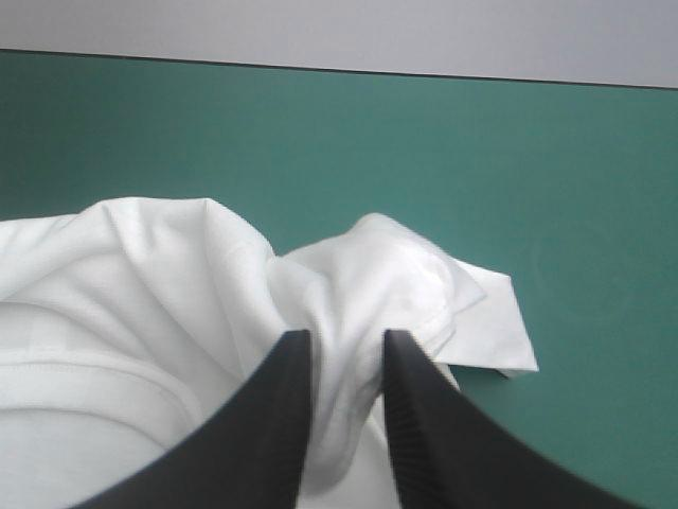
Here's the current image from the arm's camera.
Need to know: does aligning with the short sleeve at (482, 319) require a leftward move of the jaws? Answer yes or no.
no
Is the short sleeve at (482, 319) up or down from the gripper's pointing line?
down
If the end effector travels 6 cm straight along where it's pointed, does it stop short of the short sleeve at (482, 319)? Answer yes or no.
yes
